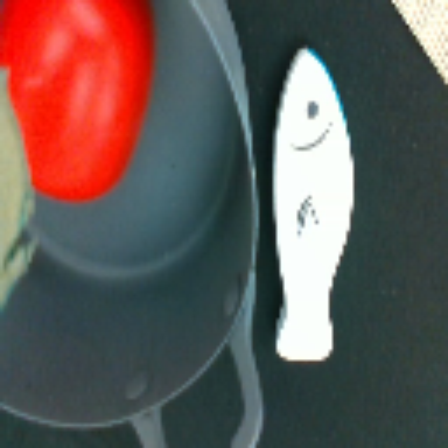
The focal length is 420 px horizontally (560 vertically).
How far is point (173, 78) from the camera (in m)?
0.158
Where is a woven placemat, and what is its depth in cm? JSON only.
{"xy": [428, 19], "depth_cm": 15.7}
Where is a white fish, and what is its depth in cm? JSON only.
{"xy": [313, 162], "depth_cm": 16.1}
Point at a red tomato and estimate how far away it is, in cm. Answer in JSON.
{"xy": [82, 71], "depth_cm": 14.9}
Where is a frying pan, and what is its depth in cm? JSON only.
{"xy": [127, 299], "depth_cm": 18.6}
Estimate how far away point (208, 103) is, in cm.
16.1
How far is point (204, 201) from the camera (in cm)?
17.4
